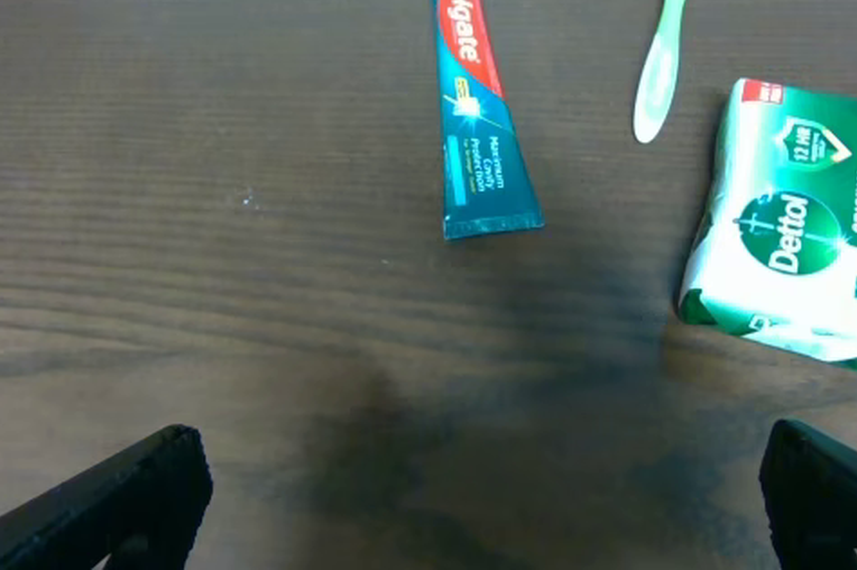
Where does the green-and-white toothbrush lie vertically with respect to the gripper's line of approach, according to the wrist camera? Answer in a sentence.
In the eye-in-hand camera, the up/down gap between the gripper's aim and the green-and-white toothbrush is 0.033 m up.
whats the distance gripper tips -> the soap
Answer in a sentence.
The straight-line distance between the gripper tips and the soap is 0.115 m.
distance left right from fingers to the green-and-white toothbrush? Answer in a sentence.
The off-center distance of the green-and-white toothbrush from the gripper centerline is 0.074 m right.
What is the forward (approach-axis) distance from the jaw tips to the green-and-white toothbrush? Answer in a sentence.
The fingertips would come level with the green-and-white toothbrush after a forward move of 0.165 m.
